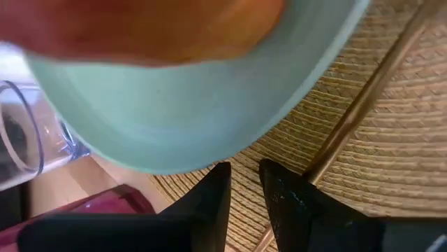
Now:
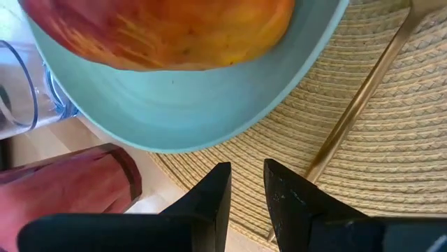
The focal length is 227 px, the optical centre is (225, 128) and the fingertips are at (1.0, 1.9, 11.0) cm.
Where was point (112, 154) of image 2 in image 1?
[126, 198]
